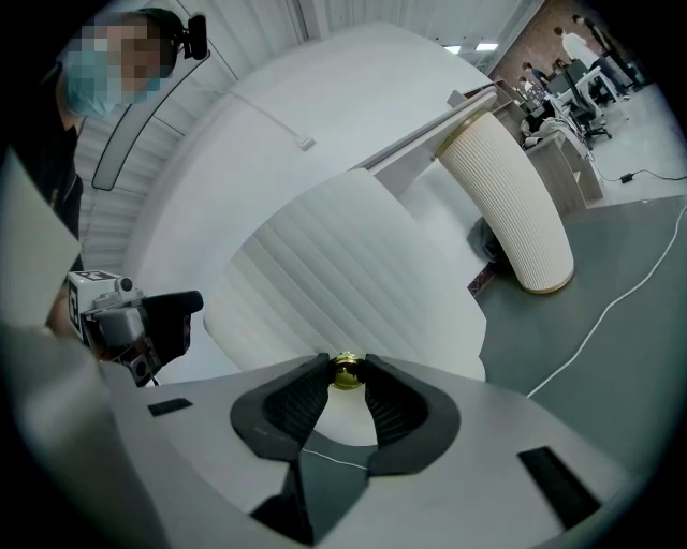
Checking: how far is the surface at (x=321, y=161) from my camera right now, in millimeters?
811 mm
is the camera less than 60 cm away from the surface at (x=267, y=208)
no
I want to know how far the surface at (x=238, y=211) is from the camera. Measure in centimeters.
86.8 cm
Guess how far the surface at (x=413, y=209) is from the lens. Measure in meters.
0.808 m
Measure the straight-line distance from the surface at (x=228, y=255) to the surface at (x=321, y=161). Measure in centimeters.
81.2 cm
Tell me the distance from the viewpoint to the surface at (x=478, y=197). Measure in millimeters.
488 mm
